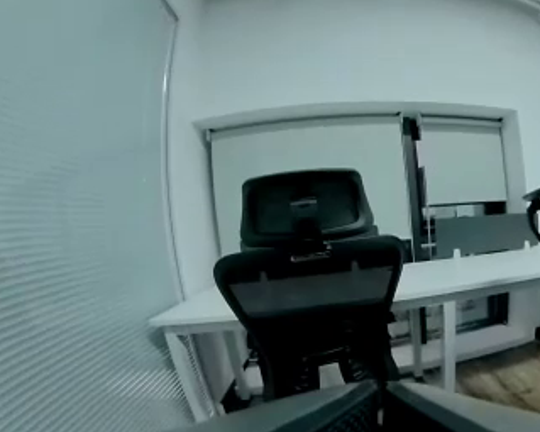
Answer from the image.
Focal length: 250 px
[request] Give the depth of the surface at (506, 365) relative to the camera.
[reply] 100 cm.
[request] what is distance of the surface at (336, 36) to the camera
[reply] 162 cm.
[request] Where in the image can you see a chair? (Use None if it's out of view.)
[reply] (310, 299)
